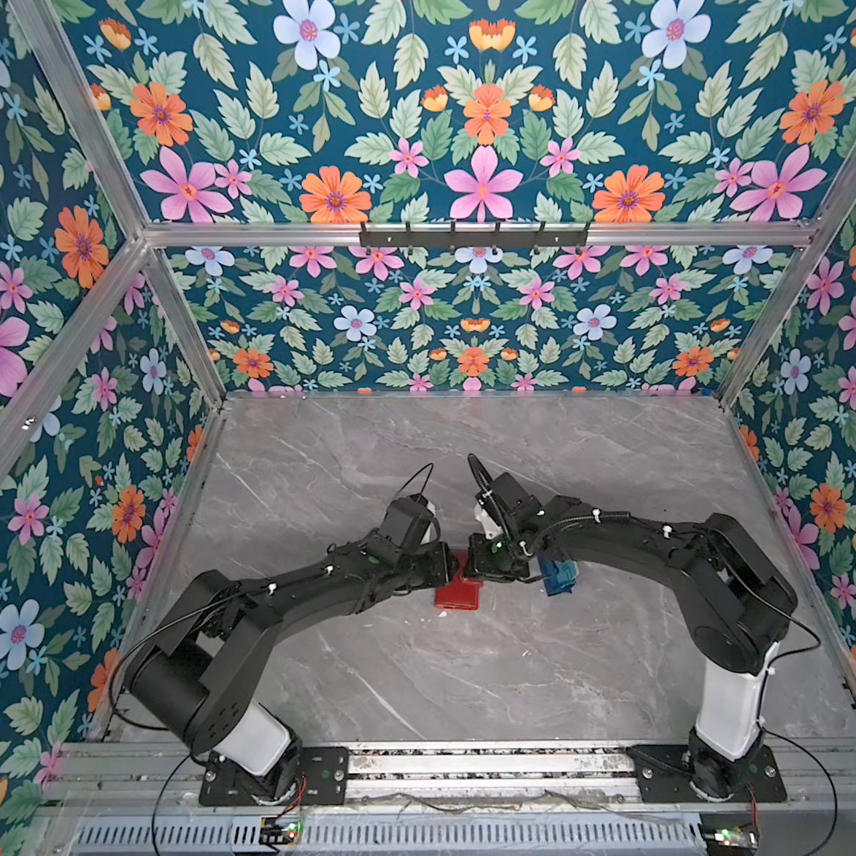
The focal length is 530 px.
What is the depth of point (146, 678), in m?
0.46
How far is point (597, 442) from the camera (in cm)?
115.1
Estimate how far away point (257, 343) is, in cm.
116.1
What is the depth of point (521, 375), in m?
1.23
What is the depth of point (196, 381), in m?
1.20
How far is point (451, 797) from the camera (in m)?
0.75
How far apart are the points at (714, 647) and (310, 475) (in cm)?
80.3
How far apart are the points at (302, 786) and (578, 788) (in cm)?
38.7
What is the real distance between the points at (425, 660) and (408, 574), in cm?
19.3
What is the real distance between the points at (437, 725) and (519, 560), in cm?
28.0
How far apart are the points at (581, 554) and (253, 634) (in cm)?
38.9
